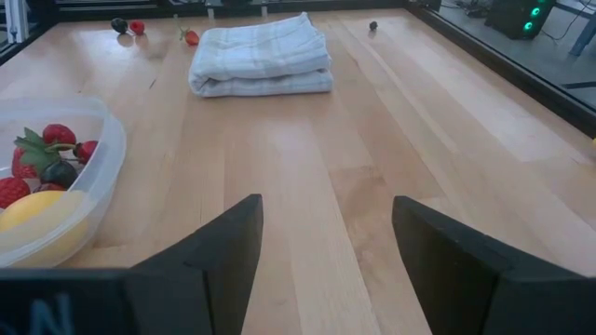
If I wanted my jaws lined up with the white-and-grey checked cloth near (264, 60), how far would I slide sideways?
50 mm left.

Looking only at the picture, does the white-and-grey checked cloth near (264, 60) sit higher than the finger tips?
Yes.

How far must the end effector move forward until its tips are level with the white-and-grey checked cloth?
283 mm.

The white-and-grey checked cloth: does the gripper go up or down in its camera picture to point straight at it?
Up.

